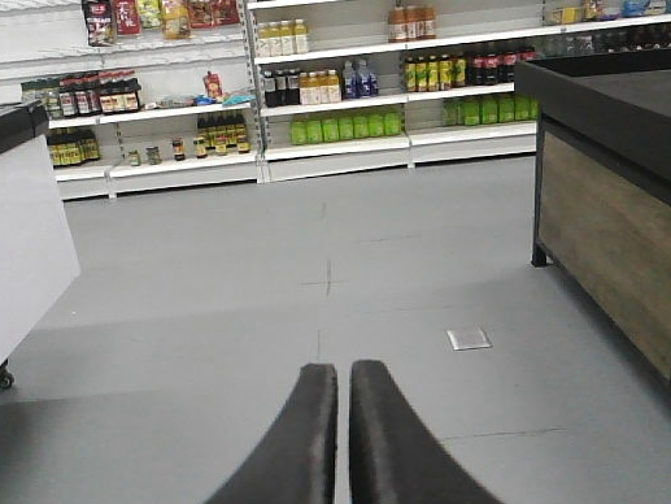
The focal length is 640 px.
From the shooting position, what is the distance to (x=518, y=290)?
2.301 meters

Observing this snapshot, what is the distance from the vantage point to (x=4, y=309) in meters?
1.505

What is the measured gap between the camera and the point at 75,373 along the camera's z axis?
205.1 cm

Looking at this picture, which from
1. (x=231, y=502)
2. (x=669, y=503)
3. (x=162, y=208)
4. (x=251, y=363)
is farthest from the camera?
(x=162, y=208)

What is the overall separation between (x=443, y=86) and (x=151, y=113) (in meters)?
1.787

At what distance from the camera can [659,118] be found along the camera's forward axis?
127.5 centimetres

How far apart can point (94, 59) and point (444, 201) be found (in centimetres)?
241.7

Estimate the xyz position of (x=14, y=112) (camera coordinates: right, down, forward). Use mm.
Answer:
(-805, -351, 1628)

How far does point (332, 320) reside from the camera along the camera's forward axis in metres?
2.229

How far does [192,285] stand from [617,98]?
68.63 inches

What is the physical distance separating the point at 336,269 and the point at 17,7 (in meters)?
2.844

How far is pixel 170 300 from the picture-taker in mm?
2495

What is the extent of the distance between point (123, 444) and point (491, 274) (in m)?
1.437

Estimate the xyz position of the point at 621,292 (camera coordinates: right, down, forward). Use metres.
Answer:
(0.760, 0.109, 1.725)

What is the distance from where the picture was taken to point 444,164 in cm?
399.1

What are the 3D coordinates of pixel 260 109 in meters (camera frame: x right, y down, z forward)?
(-0.483, -0.907, 4.100)

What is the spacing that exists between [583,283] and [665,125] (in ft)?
2.719

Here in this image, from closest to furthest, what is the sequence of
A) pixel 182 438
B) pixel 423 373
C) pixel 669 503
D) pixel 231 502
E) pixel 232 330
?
pixel 231 502, pixel 669 503, pixel 182 438, pixel 423 373, pixel 232 330

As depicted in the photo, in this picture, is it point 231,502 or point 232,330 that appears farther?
point 232,330

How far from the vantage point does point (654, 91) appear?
1.845 meters

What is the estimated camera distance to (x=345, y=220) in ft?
10.511

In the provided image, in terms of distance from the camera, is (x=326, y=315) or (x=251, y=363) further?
(x=326, y=315)

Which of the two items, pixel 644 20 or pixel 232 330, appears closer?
pixel 232 330
